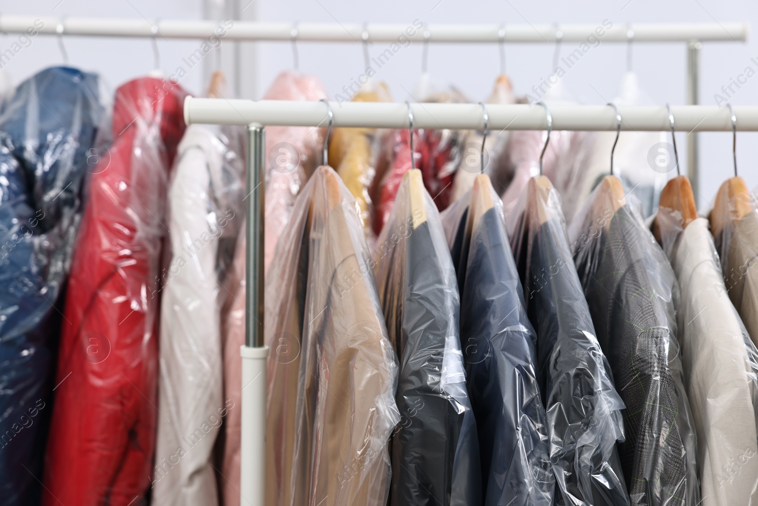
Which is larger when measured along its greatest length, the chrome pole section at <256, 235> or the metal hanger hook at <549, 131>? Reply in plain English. Of the chrome pole section at <256, 235> and the metal hanger hook at <549, 131>, the one you would call bigger is the chrome pole section.
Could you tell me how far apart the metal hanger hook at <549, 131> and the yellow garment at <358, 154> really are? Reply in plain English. A straight line from the metal hanger hook at <549, 131> to the yellow garment at <358, 154> would be 32.3 cm long.
